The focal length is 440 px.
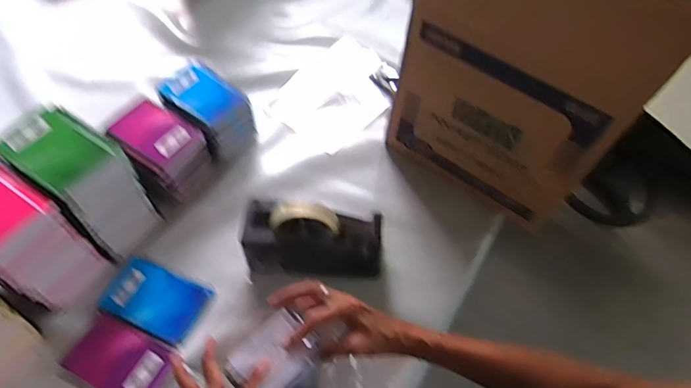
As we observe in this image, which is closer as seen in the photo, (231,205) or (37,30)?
(231,205)

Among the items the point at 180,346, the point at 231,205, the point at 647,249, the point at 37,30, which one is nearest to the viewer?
the point at 180,346

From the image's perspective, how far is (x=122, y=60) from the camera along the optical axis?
894 millimetres

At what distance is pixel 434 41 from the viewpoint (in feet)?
1.951

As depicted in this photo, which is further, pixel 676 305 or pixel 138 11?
pixel 676 305

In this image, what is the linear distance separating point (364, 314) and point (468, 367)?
126mm

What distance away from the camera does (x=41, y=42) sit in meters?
0.913

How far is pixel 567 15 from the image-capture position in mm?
454

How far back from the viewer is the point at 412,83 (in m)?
0.672

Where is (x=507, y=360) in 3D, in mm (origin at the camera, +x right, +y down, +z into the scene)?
(171, 176, 469)

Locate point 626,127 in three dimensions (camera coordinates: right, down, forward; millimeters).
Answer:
(323, -77, 510)

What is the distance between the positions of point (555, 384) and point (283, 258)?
0.371 m

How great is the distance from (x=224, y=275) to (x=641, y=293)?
1.482 m

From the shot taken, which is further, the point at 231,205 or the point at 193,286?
the point at 231,205

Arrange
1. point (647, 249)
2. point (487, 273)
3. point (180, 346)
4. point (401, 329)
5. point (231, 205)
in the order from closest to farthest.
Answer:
point (401, 329), point (180, 346), point (231, 205), point (487, 273), point (647, 249)

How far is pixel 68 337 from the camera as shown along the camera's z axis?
618 millimetres

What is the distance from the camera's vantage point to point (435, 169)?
777 mm

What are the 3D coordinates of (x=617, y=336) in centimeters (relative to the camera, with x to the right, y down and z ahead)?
(90.0, 47.1, 147.2)

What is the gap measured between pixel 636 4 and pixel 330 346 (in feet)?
1.474

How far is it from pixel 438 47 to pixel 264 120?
0.379 metres

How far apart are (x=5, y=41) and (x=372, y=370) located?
0.961m

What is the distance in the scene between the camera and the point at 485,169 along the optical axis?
0.703 m

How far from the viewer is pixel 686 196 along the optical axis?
64.15 inches
